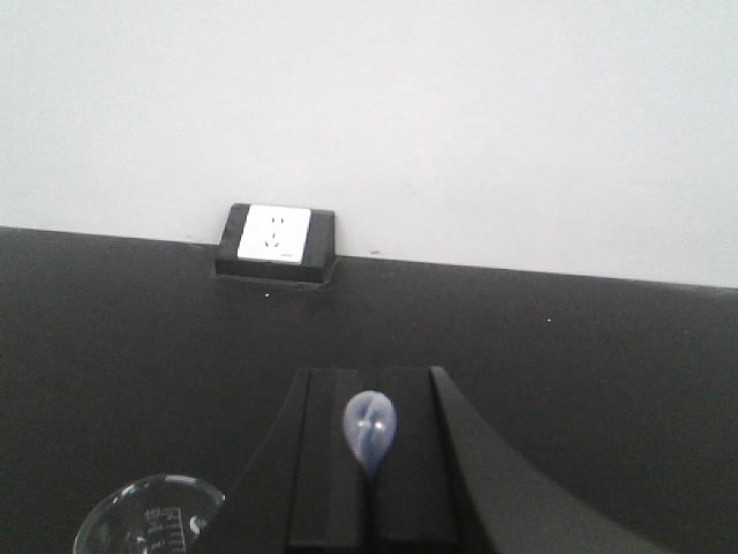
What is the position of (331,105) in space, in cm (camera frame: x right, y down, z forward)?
(-4.6, -19.7, 72.6)

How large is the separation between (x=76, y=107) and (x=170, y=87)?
13.8 centimetres

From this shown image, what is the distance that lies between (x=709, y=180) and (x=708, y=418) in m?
0.32

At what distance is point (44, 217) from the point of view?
84.9 cm

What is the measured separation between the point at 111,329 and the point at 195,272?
0.15m

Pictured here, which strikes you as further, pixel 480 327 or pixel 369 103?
pixel 369 103

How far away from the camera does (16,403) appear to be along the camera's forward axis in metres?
0.52

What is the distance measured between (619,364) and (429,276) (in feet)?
0.86

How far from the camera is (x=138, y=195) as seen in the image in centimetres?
81.6

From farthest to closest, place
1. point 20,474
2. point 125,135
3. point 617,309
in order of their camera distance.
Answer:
point 125,135
point 617,309
point 20,474

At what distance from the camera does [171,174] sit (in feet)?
2.61

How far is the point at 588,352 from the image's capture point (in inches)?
24.63

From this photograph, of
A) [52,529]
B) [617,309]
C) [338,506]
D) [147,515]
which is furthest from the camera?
[617,309]

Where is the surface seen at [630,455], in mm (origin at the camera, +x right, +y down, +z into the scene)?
(225, 168, 491)

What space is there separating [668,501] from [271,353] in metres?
0.38

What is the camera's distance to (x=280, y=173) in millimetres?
777

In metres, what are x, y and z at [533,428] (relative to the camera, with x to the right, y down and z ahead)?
(0.149, 0.153, 0.515)

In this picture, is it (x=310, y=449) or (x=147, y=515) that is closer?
(x=310, y=449)

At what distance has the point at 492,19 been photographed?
659mm

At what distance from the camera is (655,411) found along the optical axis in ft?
1.78

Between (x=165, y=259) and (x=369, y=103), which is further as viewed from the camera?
(x=165, y=259)

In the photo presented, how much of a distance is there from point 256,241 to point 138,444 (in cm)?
33.2

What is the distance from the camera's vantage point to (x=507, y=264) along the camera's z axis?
2.621ft
